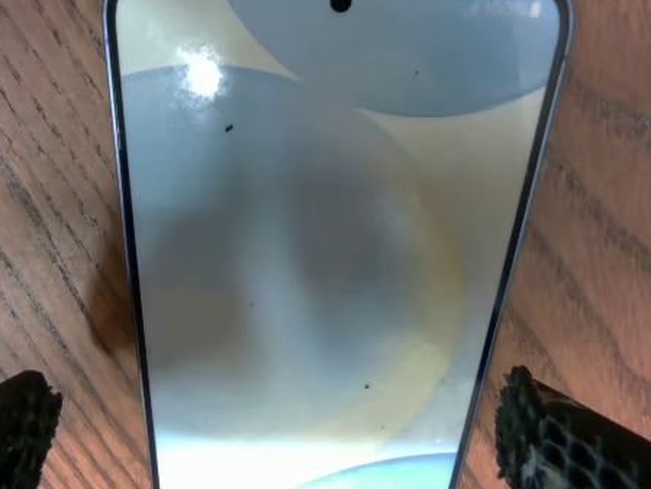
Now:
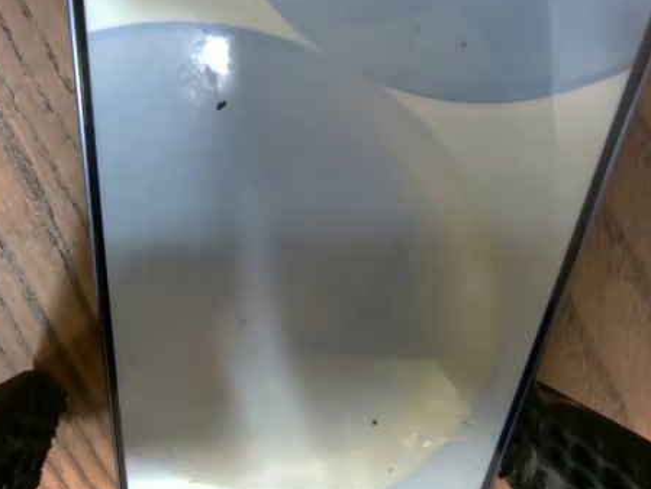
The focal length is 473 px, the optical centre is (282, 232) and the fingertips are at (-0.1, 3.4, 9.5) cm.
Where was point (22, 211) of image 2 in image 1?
[25, 236]
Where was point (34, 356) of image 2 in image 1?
[43, 359]
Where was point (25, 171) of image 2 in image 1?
[25, 203]
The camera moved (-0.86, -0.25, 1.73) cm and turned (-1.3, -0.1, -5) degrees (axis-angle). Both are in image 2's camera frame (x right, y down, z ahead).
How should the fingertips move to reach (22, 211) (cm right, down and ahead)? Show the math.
Same point in image 1: (25, 236)
Lens distortion: small
With the camera's turn undone = (25, 236) rotated by (1.3, 0.1, 5) degrees = (27, 203)
Parallax in y = 203 - 211 = -8 px, too small to triangulate
Depth ≈ 8.2 cm
Right of the camera = (x - centre x) · depth / focal length = (22 - 282) · 8.2 / 473 = -4.5 cm
Down from the camera = (y - centre y) · depth / focal length = (211 - 232) · 8.2 / 473 = -0.4 cm
Offset = (right, down, depth) - fingertips = (-4.5, -0.4, 8.2) - (-0.1, 3.4, 9.5) = (-4.4, -3.8, -1.3) cm
Between the fingers? no
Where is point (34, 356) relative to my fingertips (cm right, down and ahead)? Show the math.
Same point in image 1: (43, 359)
Lens distortion: small
With the camera's turn undone = (43, 359) rotated by (1.3, 0.1, 5) degrees = (36, 326)
Parallax in y = 326 - 356 = -30 px
Pixels from centre = 326 - 232 = 94 px
Depth = (focal length · move down - pixels from centre · move ahead) / parallax = (473 · (-0.25) - 94 · 1.73) / (-30) = (-118.25 - 162.62) / (-30) = -280.87 / (-30) = 9.4 cm
Right of the camera = (x - centre x) · depth / focal length = (34 - 282) · 9.4 / 473 = -4.9 cm
Down from the camera = (y - centre y) · depth / focal length = (356 - 232) · 9.4 / 473 = 2.5 cm
Offset = (right, down, depth) - fingertips = (-4.9, 2.5, 9.4) - (-0.1, 3.4, 9.5) = (-4.8, -0.9, -0.1) cm
Between the fingers? maybe
